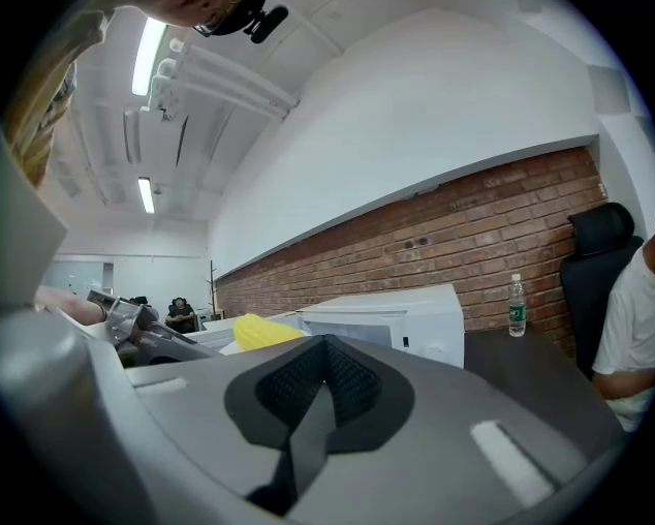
depth separation point (402, 205) to point (251, 299) (m): 1.2
dist point (424, 334) to point (239, 296) (m): 2.6
farther-by point (239, 296) vs point (424, 334) (m): 2.0
spatial distance point (440, 323) to point (239, 260) (m): 2.1
range delta point (188, 269) minus point (239, 260) (m): 1.4
depth to point (440, 323) (m): 0.2
distance between point (402, 205) and point (251, 299) (m): 2.0
